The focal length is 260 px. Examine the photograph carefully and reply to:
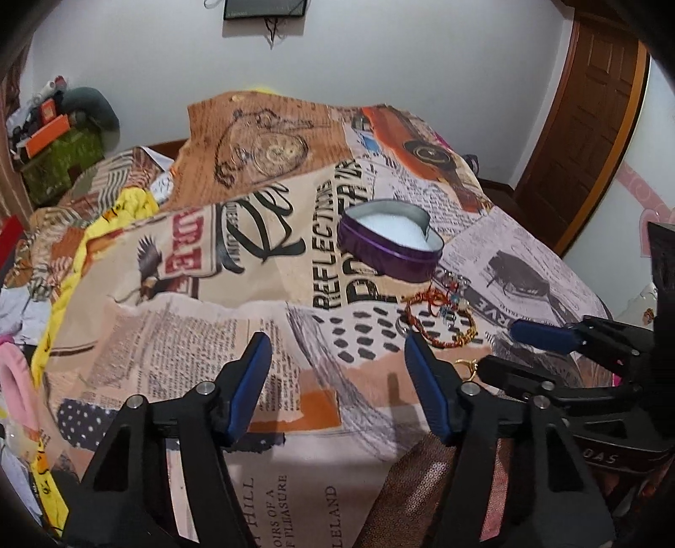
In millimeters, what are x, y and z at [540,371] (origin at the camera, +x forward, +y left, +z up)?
(99, -107, -53)

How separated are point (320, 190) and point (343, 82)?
4.061 ft

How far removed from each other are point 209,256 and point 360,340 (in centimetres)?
16.8

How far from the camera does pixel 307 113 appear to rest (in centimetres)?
65.8

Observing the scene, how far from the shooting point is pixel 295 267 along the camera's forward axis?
239mm

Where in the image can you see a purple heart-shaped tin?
(390, 240)

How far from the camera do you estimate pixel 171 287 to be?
19.1cm

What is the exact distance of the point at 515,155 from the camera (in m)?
1.67

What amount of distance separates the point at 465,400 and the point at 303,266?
19.3 cm

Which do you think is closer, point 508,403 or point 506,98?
point 508,403

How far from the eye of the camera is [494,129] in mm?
1468

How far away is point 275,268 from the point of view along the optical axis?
0.24 metres

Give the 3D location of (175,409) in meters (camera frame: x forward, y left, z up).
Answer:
(0.063, 0.053, -0.045)

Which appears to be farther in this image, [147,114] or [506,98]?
[506,98]

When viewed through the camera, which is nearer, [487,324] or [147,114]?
[487,324]

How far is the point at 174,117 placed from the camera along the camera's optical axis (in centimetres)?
105.0

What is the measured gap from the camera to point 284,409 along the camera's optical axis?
0.14 metres

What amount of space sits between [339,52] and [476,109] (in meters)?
1.01

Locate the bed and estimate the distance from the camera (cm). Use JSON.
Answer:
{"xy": [177, 337], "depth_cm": 15.3}
